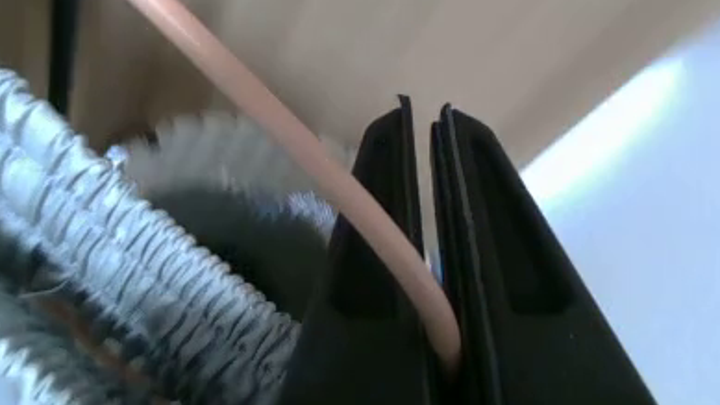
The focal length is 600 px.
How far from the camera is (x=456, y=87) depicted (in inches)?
36.77

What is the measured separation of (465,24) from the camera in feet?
2.64

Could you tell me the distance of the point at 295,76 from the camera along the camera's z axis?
2.969 feet

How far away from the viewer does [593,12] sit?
2.534ft

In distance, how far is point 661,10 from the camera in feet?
2.49

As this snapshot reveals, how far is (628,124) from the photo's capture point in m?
0.86

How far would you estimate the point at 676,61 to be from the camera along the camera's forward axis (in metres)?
0.79
